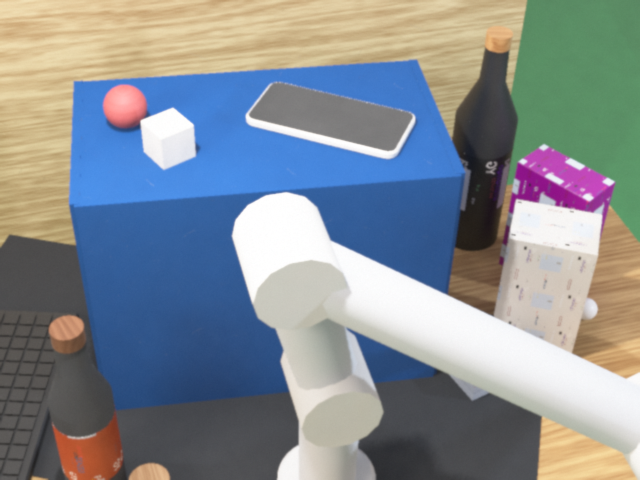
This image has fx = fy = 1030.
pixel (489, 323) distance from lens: 0.84 m
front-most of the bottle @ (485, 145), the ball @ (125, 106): the ball
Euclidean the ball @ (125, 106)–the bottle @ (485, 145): 0.45 m
